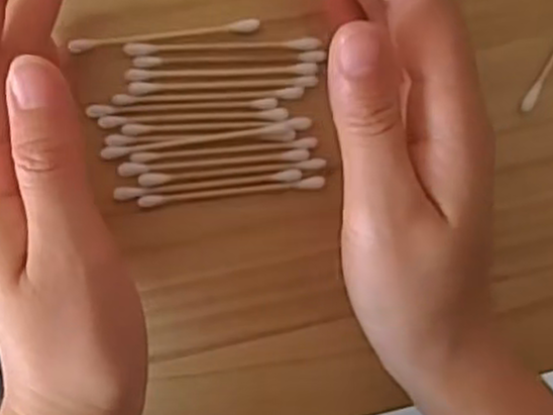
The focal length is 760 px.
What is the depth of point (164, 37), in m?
0.283
